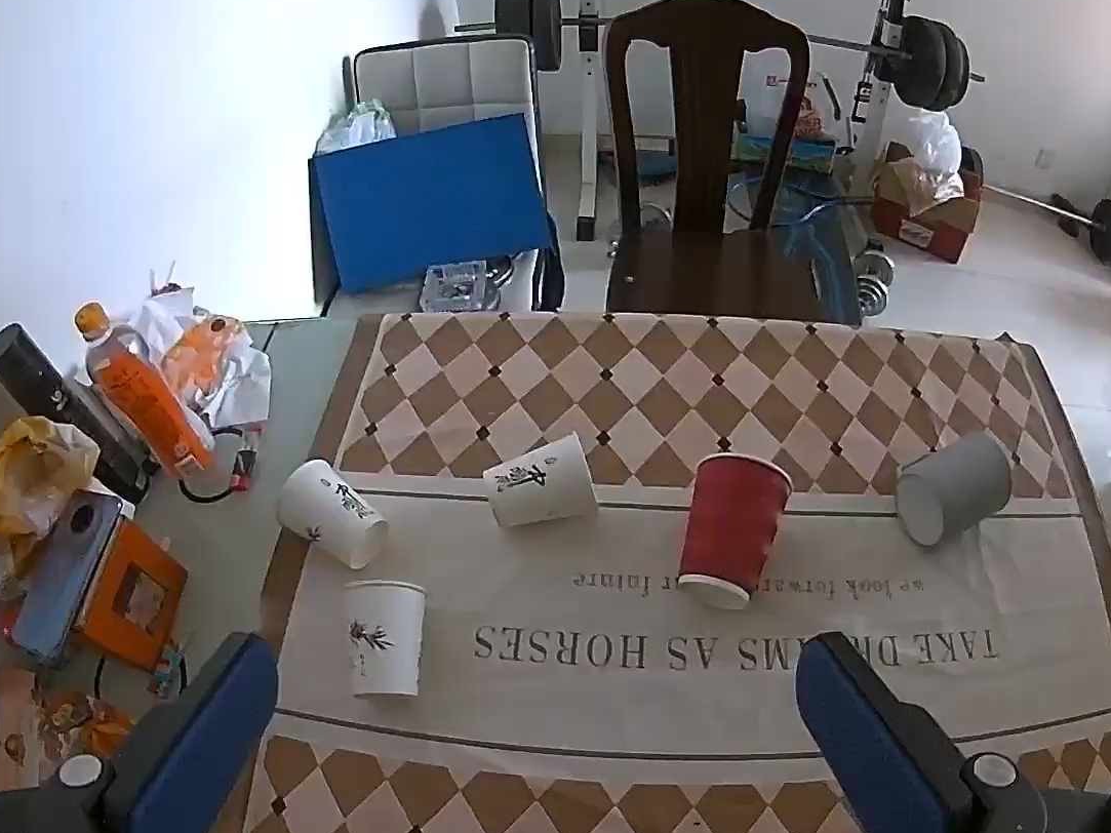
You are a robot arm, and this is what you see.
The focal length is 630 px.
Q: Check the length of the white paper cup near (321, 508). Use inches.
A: 4
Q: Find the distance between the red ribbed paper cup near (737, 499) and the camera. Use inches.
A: 19
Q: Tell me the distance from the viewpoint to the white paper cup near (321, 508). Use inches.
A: 21
